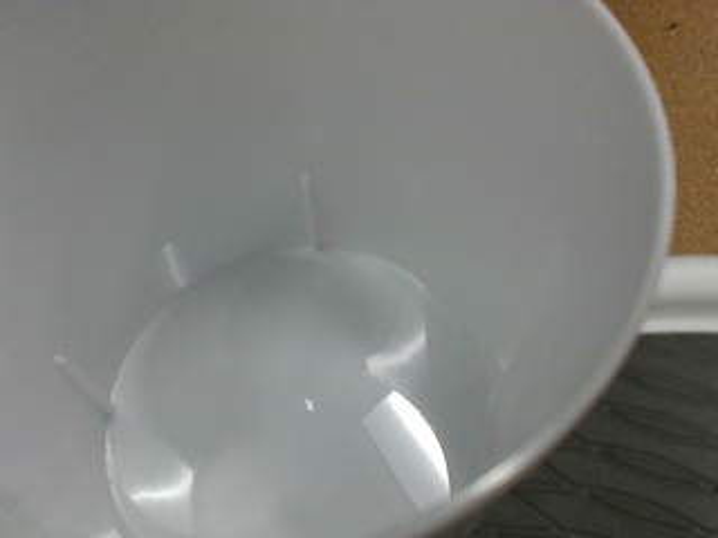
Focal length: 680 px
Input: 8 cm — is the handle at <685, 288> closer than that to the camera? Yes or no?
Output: No
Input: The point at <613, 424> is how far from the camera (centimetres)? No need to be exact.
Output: 16
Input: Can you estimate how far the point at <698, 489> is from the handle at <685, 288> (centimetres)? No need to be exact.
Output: 5
